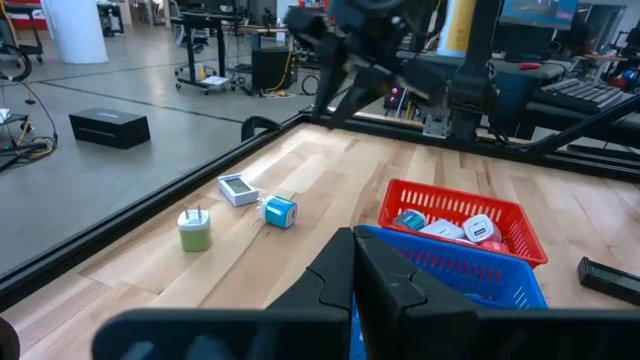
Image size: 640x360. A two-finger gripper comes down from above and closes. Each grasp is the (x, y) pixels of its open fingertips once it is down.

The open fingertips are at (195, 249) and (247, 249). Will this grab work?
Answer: No

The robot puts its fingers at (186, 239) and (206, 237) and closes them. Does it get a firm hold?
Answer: No

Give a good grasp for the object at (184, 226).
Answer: [[170, 239], [221, 237]]

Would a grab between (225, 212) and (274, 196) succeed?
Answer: No

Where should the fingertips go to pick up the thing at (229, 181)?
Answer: [[205, 191], [257, 183]]

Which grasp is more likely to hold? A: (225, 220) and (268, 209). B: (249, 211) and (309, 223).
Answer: B

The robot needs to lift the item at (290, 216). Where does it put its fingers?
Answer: [[258, 222], [299, 213]]

